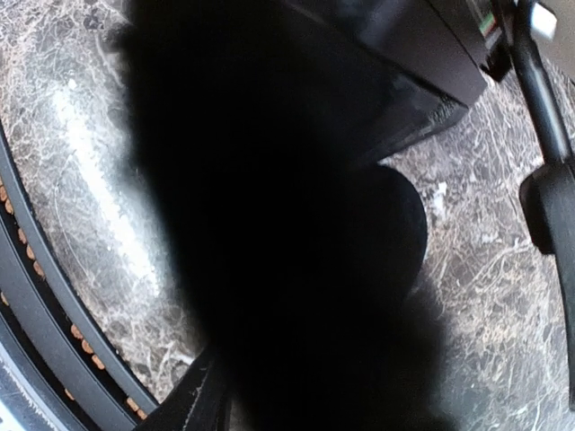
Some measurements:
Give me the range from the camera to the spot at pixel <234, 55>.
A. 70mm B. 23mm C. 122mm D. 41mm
C
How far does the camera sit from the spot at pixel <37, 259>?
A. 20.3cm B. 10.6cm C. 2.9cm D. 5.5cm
B
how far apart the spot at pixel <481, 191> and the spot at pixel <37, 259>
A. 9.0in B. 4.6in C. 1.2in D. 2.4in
A
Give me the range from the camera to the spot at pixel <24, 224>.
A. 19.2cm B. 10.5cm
B
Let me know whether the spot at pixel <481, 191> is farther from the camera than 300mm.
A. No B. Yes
A
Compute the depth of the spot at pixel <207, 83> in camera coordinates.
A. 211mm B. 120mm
B
